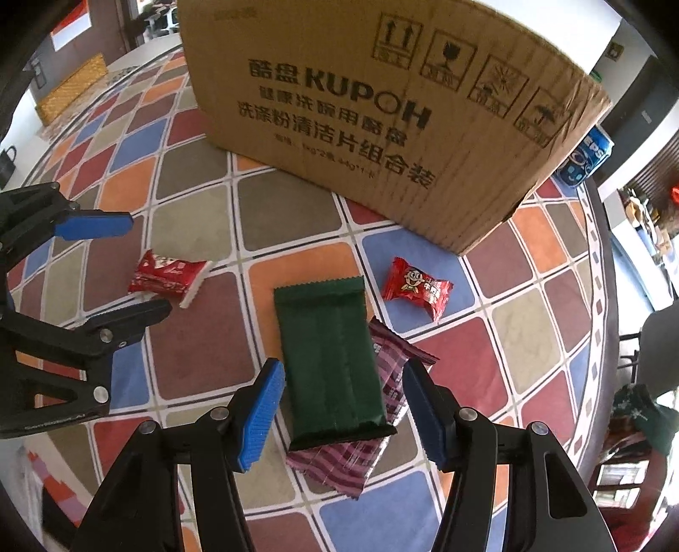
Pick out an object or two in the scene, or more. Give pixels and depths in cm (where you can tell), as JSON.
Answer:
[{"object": "blue soda can", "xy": [587, 157]}, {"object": "red packet", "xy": [164, 277], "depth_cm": 12.6}, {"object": "small red candy", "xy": [416, 289], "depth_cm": 14.6}, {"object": "maroon striped packet", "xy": [394, 373], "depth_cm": 13.6}, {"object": "yellow woven bag", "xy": [73, 91]}, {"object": "dark green packet", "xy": [326, 339], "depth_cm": 13.2}]

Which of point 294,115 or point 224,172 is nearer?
point 294,115

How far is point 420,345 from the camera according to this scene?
0.15 meters

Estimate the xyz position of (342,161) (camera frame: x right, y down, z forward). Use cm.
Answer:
(-0.1, -7.9, 14.4)

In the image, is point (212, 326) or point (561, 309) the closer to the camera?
point (212, 326)

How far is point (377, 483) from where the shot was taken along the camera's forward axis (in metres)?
0.12

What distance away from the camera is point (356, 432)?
4.38 inches

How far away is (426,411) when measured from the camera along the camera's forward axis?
82mm

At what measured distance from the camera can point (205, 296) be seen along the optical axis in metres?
0.14

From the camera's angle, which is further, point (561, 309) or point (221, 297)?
point (561, 309)

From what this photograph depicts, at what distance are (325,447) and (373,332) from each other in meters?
0.07

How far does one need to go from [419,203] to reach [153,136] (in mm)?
281

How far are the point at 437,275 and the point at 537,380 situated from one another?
117 millimetres

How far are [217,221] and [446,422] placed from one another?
0.18 m

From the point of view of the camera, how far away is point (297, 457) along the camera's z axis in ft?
0.39

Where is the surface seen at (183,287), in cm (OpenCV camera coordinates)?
(-8.9, -0.3, 12.7)

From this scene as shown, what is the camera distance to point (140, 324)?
0.10 metres

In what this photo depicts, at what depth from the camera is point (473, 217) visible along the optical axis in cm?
13.0
